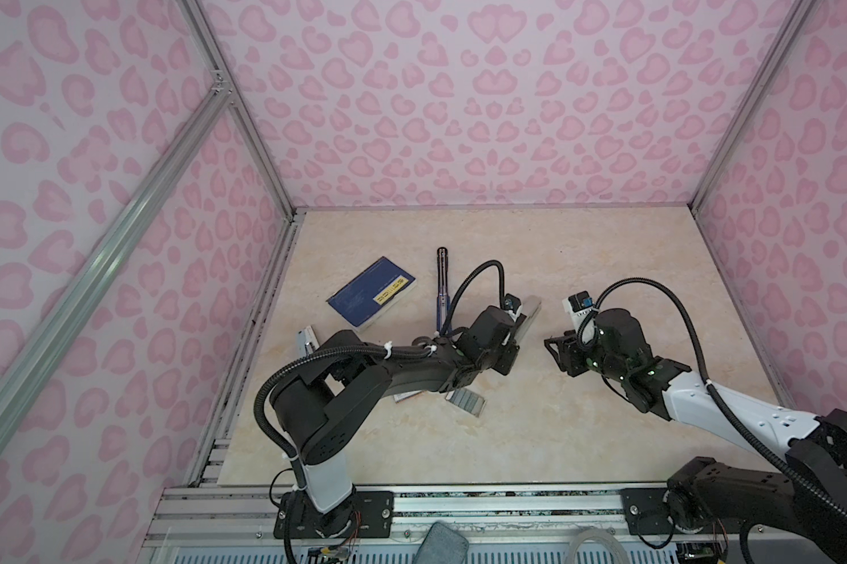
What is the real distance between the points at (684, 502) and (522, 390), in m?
0.335
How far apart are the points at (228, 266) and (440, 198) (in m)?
0.571
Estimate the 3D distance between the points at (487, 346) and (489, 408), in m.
0.211
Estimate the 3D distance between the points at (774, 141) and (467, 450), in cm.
94.2
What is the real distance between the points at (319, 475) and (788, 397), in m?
0.968
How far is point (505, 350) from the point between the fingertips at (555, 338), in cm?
12.2
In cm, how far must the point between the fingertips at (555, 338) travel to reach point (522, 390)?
13.0
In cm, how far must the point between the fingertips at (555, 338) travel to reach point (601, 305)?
15.4
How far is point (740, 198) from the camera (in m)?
1.093
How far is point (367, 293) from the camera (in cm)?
103.1
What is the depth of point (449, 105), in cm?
102.3
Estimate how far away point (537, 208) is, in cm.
123.6
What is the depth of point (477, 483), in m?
0.783
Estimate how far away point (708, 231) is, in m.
1.230
